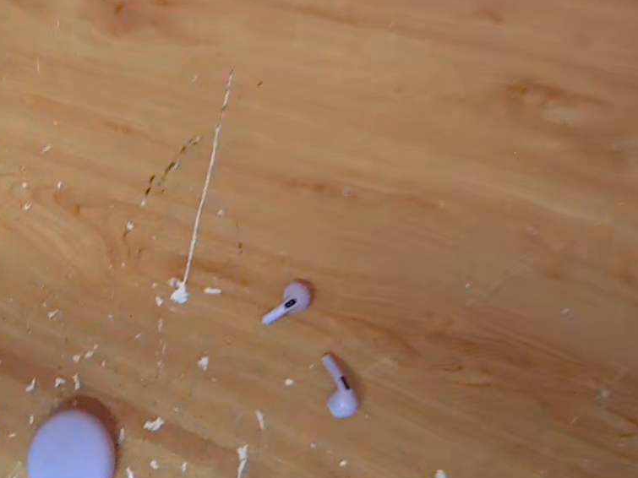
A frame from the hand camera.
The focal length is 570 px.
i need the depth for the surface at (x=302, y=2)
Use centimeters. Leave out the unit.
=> 46.9
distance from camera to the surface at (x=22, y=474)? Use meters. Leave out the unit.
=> 0.303
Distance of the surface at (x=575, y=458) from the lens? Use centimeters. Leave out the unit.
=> 35.5
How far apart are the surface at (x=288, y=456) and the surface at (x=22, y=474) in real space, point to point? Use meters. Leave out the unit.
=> 0.153
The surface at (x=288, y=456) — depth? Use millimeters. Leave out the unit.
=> 332
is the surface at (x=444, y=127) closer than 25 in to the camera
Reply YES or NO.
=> YES.
